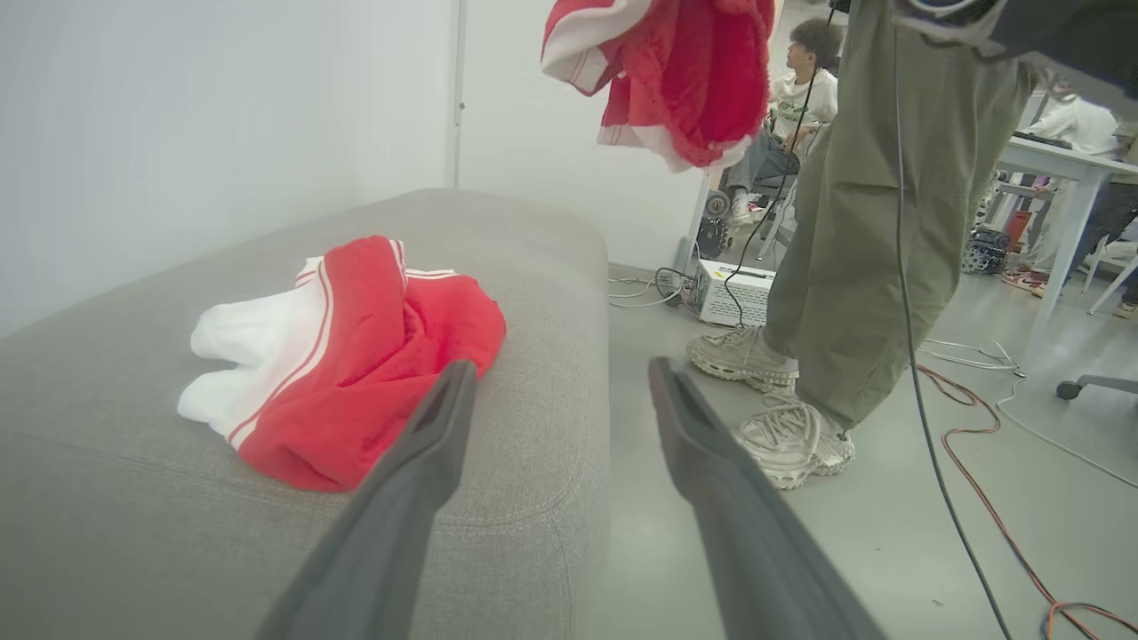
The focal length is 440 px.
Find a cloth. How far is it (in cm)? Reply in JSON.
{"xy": [341, 345], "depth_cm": 29.8}
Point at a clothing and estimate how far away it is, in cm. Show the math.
Position in the image: (836, 312)
Edges: (797, 188), (962, 250)
Size in the image = √((962 − 797)² + (250 − 188)²) = 176 px
Actual size ≈ 27.3 cm
Distance from the camera = focal length × actual size ÷ size in the image = 440 × 27.3 ÷ 176 = 68.2 cm
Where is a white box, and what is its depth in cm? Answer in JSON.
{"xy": [752, 281], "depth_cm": 137.5}
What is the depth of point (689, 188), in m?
1.50
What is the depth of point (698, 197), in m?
1.50
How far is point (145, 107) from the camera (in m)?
0.53
